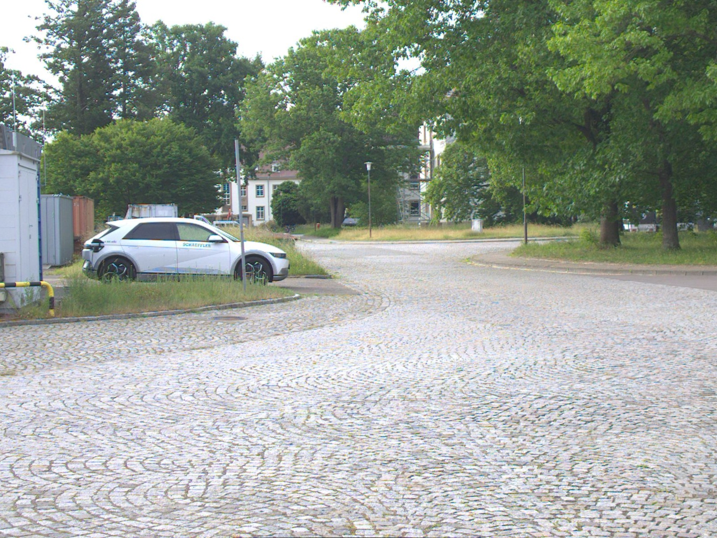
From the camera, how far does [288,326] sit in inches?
954

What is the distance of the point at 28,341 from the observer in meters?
21.7

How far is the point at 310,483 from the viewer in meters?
9.12

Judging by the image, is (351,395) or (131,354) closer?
(351,395)

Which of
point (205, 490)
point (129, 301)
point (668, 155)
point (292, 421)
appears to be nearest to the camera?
point (205, 490)

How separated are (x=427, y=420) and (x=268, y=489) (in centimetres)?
314

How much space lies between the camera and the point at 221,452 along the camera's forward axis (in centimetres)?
1036

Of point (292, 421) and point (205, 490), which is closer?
point (205, 490)

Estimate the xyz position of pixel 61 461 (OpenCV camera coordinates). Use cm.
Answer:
(-192, 124, 993)

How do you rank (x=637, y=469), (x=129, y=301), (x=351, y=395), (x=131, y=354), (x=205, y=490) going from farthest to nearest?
(x=129, y=301), (x=131, y=354), (x=351, y=395), (x=637, y=469), (x=205, y=490)

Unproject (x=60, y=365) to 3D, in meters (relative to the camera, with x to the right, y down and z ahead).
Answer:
(-3.61, 1.16, 18.54)

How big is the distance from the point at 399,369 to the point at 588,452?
4.99 meters

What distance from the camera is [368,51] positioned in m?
53.6

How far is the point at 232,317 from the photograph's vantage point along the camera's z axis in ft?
85.3

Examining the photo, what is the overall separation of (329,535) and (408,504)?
1032 mm

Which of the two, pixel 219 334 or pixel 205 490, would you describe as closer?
pixel 205 490

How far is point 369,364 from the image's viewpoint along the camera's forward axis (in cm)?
1574

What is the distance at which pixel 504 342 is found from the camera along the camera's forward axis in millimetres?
18541

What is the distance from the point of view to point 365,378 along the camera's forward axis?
1461 centimetres

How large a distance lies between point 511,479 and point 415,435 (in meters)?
1.87

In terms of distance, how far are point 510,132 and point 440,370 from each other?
37.5m

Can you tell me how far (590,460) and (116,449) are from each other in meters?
3.25

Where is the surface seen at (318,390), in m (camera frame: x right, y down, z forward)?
(-0.35, 1.08, 13.72)
